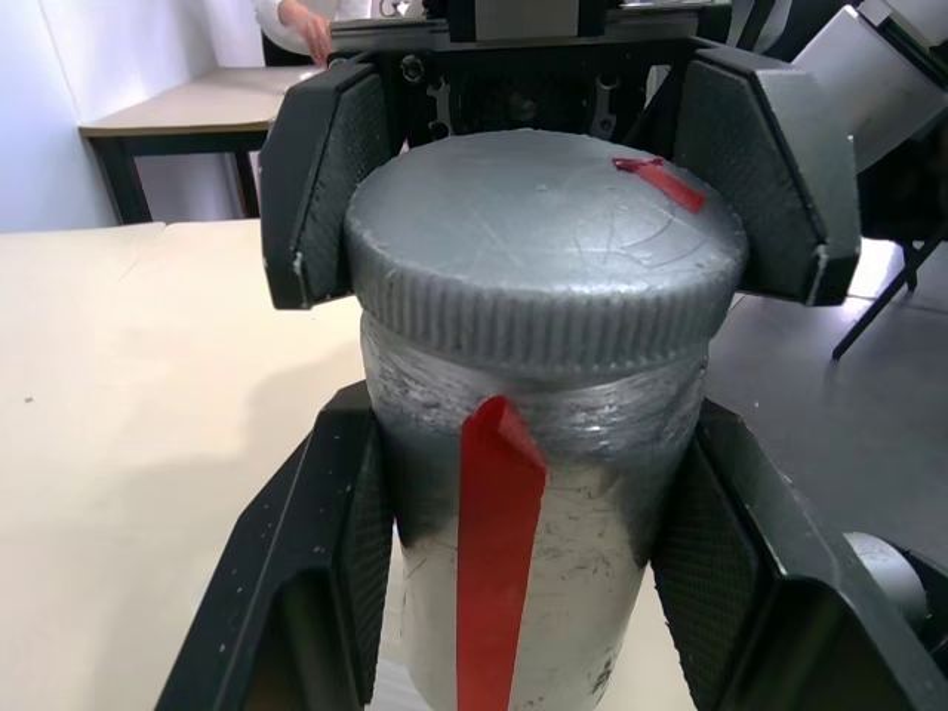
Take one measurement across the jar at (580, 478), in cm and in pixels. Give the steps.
Physical size ≈ 8.9 cm
Edge pixels: (528, 129), (610, 678)
Size in the image = √((610 − 528)² + (678 − 129)²) = 555 px
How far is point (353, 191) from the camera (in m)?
0.078
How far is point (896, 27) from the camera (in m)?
0.240
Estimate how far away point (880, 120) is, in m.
0.254
